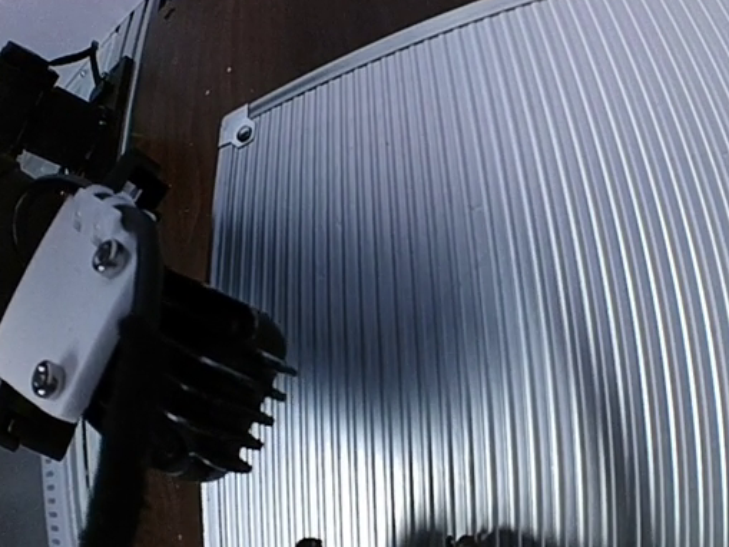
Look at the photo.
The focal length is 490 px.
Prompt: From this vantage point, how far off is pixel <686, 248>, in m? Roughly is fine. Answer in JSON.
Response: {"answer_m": 0.08}

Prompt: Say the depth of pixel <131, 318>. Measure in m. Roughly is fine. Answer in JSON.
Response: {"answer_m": 0.07}

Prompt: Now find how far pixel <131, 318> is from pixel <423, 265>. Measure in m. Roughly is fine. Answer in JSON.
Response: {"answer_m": 0.07}

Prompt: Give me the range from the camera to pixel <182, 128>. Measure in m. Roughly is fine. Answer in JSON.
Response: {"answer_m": 0.31}

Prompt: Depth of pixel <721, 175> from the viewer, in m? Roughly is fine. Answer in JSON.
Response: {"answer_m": 0.08}

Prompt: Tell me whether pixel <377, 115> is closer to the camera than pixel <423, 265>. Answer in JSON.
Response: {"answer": false}

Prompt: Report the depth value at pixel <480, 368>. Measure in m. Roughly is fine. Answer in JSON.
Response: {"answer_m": 0.10}

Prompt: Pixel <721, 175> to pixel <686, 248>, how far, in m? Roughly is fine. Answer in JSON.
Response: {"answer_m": 0.02}

